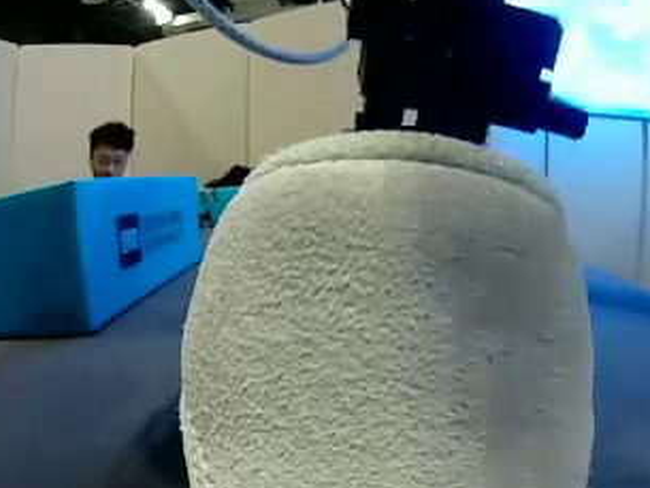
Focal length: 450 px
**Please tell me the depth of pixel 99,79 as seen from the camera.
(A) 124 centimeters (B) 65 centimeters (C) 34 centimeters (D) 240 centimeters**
(D) 240 centimeters

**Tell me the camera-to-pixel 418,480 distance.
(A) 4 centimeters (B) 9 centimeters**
(A) 4 centimeters

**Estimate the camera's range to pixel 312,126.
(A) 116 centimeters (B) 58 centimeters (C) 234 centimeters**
(C) 234 centimeters

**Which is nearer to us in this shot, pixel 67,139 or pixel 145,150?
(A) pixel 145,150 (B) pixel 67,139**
(B) pixel 67,139

